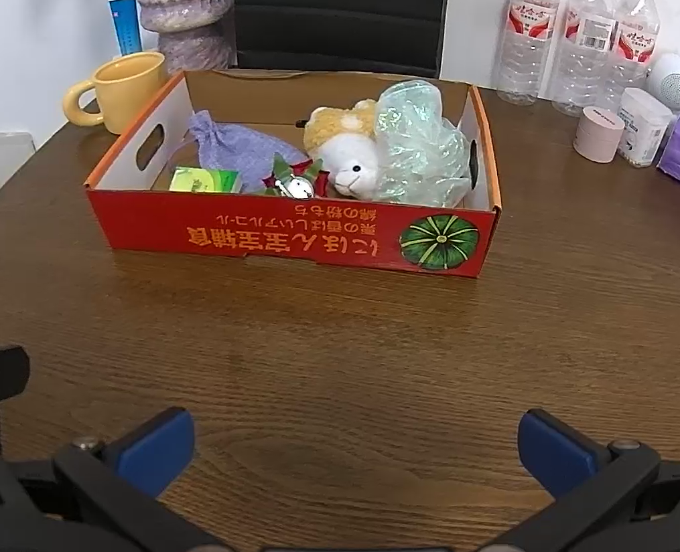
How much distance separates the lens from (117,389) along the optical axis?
322mm

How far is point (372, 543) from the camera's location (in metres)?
0.251

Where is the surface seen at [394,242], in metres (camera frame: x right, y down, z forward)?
(0.041, -0.025, 0.374)

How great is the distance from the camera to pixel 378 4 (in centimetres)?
50.3

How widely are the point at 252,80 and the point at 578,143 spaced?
39.1 centimetres

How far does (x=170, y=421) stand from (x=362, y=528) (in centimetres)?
19.2

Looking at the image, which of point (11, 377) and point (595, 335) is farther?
point (595, 335)

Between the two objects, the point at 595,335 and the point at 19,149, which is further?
the point at 19,149

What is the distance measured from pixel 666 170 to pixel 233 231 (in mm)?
520

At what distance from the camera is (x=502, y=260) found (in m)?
0.413

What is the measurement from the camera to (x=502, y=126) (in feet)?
1.910

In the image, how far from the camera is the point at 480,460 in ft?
0.944

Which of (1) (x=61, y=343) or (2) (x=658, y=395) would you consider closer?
(2) (x=658, y=395)

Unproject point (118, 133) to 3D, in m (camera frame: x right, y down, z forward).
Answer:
(-0.282, -0.183, 0.572)

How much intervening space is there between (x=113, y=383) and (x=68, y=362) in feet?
0.156

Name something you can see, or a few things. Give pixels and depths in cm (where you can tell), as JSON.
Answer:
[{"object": "red cardboard box", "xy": [291, 241], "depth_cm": 38.8}, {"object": "green packet", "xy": [204, 179]}, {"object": "purple drawstring pouch", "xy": [237, 146], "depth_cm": 49.0}, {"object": "iridescent plastic bag", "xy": [419, 146], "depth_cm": 38.9}, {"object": "pink jar", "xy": [598, 133], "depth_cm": 51.0}, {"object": "red-green ornament", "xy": [294, 181], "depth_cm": 41.6}]

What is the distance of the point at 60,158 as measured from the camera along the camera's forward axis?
0.542 meters

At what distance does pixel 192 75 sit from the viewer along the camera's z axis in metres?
0.524
